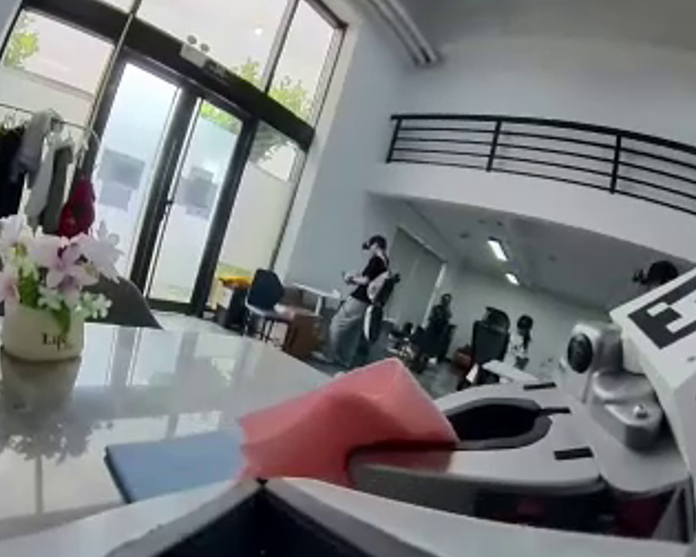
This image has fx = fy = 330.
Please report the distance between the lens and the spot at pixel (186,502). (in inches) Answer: 2.8in
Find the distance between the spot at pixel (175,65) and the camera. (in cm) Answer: 273.8cm
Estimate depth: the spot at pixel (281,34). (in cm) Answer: 366.8cm
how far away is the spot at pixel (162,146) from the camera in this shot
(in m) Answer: 2.902m
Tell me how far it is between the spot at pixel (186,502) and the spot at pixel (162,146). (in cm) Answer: 361.6cm
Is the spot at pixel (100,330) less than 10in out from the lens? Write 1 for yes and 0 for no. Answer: 0
